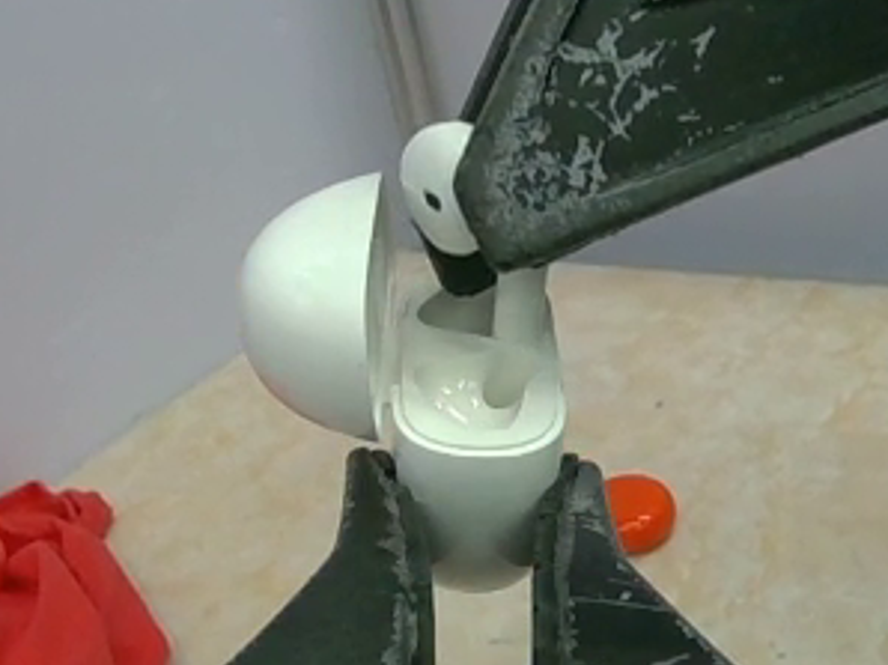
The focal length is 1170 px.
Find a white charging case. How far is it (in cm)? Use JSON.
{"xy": [385, 359], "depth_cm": 13.1}
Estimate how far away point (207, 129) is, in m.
0.83
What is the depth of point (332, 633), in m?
0.09
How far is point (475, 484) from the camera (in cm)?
12.7
